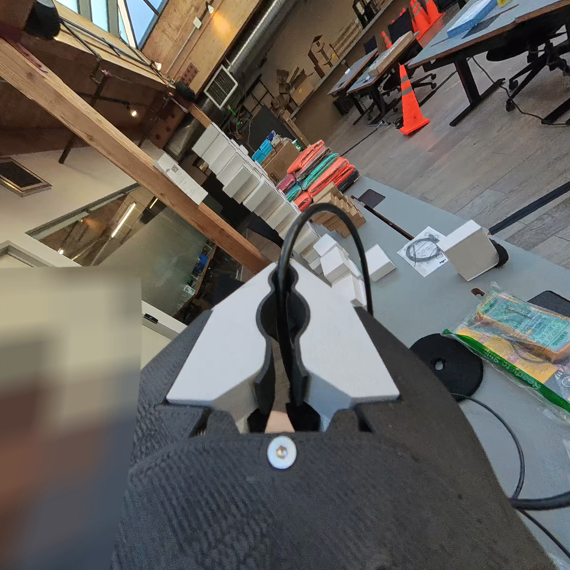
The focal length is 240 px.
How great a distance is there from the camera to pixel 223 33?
16.122ft

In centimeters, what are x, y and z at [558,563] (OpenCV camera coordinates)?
(43.7, 44.3, 38.6)

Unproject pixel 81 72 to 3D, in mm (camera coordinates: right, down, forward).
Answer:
(-2538, -2670, 3049)

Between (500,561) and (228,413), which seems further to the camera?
(228,413)

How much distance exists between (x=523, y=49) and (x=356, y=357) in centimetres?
304.3

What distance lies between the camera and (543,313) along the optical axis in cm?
51.4

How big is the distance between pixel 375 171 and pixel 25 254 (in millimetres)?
3960

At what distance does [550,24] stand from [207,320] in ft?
7.680

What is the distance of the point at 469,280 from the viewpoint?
75.3 centimetres

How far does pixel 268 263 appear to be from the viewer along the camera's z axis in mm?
2462

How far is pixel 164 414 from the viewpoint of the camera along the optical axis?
0.062 m

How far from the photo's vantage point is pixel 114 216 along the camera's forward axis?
3.364m

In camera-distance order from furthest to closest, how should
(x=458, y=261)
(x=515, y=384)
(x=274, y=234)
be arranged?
1. (x=274, y=234)
2. (x=458, y=261)
3. (x=515, y=384)

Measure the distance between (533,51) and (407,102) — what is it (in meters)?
1.333

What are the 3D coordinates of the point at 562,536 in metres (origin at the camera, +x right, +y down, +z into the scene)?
(0.456, 0.411, 0.397)

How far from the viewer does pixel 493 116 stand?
7.408 feet

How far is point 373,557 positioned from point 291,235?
11.1 centimetres

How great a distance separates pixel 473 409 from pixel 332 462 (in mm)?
726

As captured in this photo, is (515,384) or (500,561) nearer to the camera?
(500,561)

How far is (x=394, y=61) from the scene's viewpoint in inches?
124.46

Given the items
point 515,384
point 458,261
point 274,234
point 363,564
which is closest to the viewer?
point 363,564

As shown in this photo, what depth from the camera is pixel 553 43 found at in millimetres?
1864

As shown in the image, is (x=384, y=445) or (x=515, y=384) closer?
(x=384, y=445)
